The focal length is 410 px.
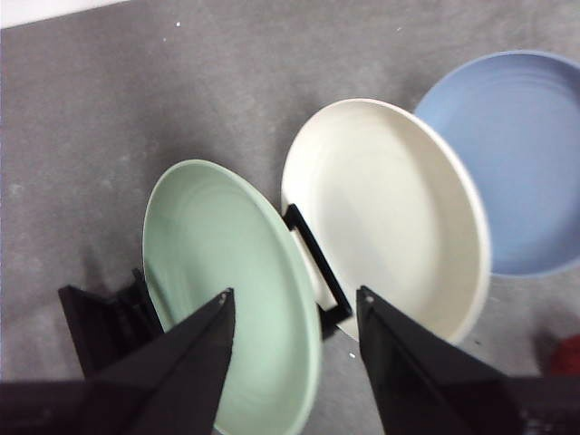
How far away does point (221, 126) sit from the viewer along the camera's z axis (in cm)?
47.0

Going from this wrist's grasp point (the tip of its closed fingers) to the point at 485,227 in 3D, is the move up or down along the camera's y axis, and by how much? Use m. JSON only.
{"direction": "up", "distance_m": 0.021}

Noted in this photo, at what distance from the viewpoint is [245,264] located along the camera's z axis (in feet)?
0.965

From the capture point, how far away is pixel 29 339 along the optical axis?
368 mm

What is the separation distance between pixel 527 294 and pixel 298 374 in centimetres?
32.0

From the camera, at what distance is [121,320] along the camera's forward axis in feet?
1.163

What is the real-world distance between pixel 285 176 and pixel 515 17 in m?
0.469

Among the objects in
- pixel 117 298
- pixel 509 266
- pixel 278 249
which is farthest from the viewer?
pixel 509 266

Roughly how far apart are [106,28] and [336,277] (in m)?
0.407

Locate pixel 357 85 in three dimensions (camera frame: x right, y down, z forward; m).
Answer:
(0.076, -0.166, 0.517)

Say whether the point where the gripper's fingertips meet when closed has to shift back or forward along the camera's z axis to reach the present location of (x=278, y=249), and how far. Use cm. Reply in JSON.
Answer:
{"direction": "forward", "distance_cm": 11.8}

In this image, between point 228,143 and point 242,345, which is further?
point 228,143

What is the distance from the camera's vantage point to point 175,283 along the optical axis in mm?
340

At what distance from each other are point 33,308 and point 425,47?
548 millimetres

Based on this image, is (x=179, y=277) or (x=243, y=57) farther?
(x=243, y=57)

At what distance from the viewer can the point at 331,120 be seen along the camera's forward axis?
338 mm

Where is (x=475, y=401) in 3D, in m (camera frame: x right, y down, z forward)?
(0.028, 0.029, 0.065)

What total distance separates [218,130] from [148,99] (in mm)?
88

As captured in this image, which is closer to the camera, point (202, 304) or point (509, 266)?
point (202, 304)

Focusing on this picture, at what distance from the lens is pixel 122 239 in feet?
1.337

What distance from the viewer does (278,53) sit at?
0.522 m

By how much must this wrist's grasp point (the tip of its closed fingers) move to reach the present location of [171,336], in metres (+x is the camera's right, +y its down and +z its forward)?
(-0.029, 0.001, -0.035)

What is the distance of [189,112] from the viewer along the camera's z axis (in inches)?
18.54

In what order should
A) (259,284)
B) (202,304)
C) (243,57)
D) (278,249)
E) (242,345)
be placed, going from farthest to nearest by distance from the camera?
(243,57), (202,304), (242,345), (259,284), (278,249)

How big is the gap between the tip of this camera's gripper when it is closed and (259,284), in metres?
0.156

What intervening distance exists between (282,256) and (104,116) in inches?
12.51

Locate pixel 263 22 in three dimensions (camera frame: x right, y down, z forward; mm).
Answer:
(-44, -255, 538)
